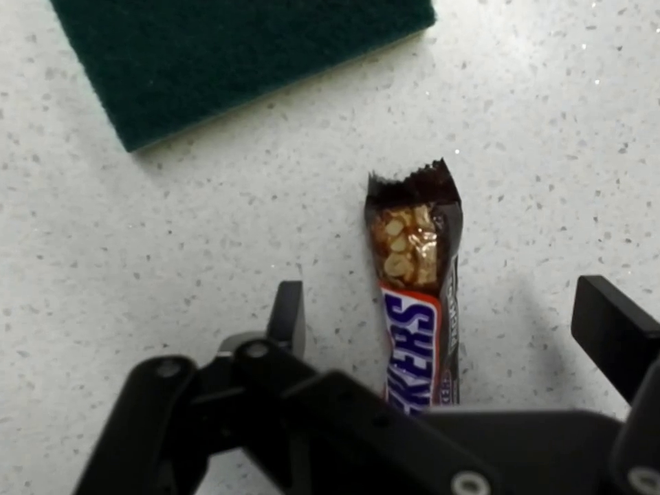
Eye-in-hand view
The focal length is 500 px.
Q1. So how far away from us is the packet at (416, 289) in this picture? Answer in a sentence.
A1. Looking through the camera, the packet at (416, 289) is about 17.3cm away.

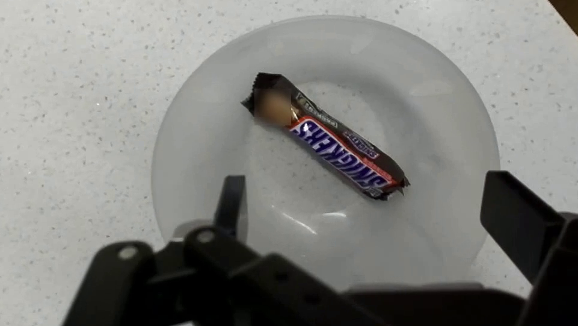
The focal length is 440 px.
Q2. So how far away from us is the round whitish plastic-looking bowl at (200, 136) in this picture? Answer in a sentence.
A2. Looking through the camera, the round whitish plastic-looking bowl at (200, 136) is about 30.4cm away.

